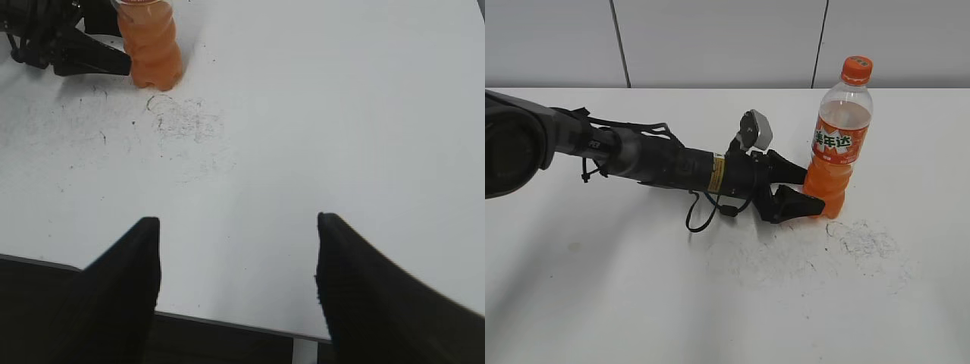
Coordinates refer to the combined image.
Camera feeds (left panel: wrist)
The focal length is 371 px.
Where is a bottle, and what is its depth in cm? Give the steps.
Position in the image: (150, 45)
Edges: (124, 49), (175, 36)
Apparent size = √((175 − 124)² + (49 − 36)²) = 53 px
Physical size ≈ 5.5 cm
Distance from the camera = focal length × physical size ÷ apparent size = 371 × 5.5 ÷ 53 = 38.5 cm
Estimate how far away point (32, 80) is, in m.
0.43
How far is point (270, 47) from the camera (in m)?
0.48
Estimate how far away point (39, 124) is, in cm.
39.8
